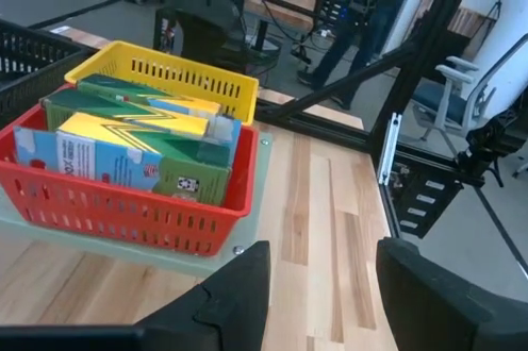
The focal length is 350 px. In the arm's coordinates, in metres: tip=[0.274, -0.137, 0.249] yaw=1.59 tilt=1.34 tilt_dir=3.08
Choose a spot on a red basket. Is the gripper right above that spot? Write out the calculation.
Red basket: pixel (65, 202)
Spot straight below the gripper: below the image
Offset right in the image ≈ -0.130 m
Offset up in the image ≈ 0.092 m
Image right, in the arm's axes = (cos(yaw), sin(yaw)) = (cos(1.59), sin(1.59)) = (-0.019, 1.000)
Image up, in the arm's axes = (-sin(yaw), cos(yaw)) = (-1.000, -0.019)
Move = offset right * image right + offset up * image up = -0.130 * (-0.019, 1.000) + 0.092 * (-1.000, -0.019) = (-0.090, -0.132) m
Target = tip + move = (0.274, -0.137) + (-0.090, -0.132) = (0.184, -0.269) m
Length of the move = sqrt((-0.090)^2 + (-0.132)^2) = 0.160 m
Lined up (within 0.02 m)? 0.160 >= 0.02, so no
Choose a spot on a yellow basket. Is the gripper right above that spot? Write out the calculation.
Yellow basket: pixel (127, 62)
Spot straight below the gripper: below the image
Offset right in the image ≈ -0.175 m
Offset up in the image ≈ 0.299 m
Image right, in the arm's axes = (cos(yaw), sin(yaw)) = (cos(1.59), sin(1.59)) = (-0.019, 1.000)
Image up, in the arm's axes = (-sin(yaw), cos(yaw)) = (-1.000, -0.019)
Move = offset right * image right + offset up * image up = -0.175 * (-0.019, 1.000) + 0.299 * (-1.000, -0.019) = (-0.296, -0.181) m
Target = tip + move = (0.274, -0.137) + (-0.296, -0.181) = (-0.022, -0.318) m
Length of the move = sqrt((-0.296)^2 + (-0.181)^2) = 0.347 m
Lined up (within 0.02 m)? 0.347 >= 0.02, so no
